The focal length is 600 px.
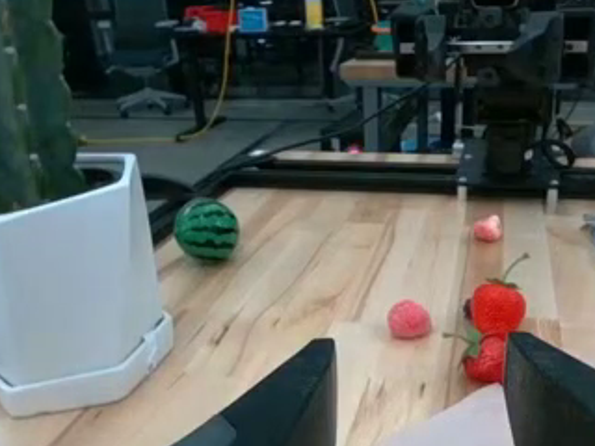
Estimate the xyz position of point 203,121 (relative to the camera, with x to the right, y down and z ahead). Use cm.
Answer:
(-64.4, -70.4, 435.3)

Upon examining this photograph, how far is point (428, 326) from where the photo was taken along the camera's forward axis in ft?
1.47

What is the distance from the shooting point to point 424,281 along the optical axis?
20.98 inches

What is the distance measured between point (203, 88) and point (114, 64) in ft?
2.32

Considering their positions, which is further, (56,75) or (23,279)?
(56,75)

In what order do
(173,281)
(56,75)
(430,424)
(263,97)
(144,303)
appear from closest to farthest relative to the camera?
(430,424)
(56,75)
(144,303)
(173,281)
(263,97)

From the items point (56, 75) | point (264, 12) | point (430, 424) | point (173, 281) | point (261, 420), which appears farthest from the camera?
point (264, 12)

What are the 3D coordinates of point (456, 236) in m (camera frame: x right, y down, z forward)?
(0.169, 0.015, 0.624)

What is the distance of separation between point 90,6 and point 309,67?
65.19 inches

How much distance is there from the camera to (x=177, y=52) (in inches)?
176.58

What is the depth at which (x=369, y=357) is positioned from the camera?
430 millimetres

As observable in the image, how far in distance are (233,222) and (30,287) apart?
0.25 m

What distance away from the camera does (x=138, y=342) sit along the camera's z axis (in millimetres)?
421

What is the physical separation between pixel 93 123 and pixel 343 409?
4590mm

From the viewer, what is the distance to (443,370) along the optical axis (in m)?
0.41

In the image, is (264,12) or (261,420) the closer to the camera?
(261,420)

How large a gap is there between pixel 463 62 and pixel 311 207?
276mm

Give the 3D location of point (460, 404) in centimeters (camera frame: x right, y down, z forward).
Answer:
(10.3, 11.5, 36.6)

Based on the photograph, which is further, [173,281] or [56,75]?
[173,281]

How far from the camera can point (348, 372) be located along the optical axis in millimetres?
414

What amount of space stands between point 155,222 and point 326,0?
11.337 ft

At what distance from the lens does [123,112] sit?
15.997 ft

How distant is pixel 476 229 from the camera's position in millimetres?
608
